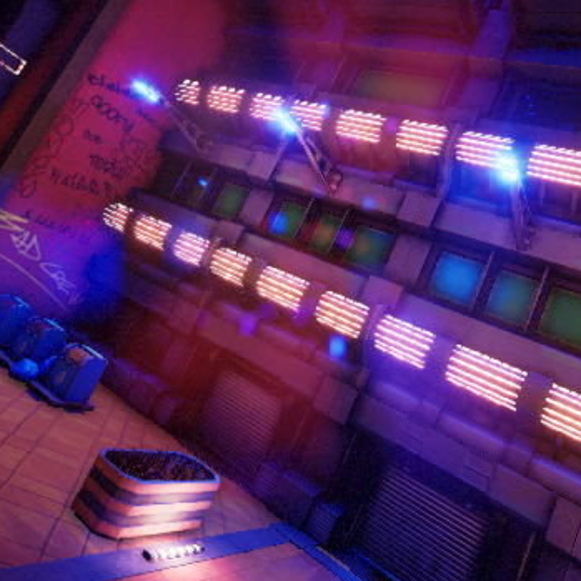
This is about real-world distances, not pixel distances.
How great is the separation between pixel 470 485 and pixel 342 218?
22.8 feet

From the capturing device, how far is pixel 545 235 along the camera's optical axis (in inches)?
425

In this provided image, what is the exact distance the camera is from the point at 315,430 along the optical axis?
41.5 ft

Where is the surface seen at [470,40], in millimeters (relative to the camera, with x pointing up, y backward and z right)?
(6597, -12926, 4747)

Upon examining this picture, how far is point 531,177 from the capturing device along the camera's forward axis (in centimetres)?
1100

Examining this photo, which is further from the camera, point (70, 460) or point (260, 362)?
point (260, 362)

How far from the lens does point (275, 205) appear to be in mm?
15211

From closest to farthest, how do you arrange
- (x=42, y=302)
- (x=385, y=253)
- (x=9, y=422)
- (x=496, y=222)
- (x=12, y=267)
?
(x=9, y=422) < (x=496, y=222) < (x=385, y=253) < (x=12, y=267) < (x=42, y=302)

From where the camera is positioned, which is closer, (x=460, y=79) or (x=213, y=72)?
(x=460, y=79)

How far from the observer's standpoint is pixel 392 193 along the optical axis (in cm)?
1284

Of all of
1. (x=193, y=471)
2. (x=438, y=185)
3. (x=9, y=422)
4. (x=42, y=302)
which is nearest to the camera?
(x=193, y=471)

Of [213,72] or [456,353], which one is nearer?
[456,353]

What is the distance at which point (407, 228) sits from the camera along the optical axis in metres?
12.6

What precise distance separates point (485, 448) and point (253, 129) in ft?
35.5

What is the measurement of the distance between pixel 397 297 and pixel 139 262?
8.62 metres

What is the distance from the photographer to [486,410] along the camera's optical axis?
10.8m

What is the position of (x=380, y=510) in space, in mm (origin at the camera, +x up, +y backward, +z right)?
(-4404, -11653, 1900)

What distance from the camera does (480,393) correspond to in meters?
10.3

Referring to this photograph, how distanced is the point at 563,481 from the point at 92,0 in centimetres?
1701

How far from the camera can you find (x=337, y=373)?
12.6 meters

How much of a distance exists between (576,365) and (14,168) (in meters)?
14.2

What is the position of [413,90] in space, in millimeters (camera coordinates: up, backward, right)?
(5686, -14209, 3499)

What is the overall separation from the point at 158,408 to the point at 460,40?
1233 centimetres
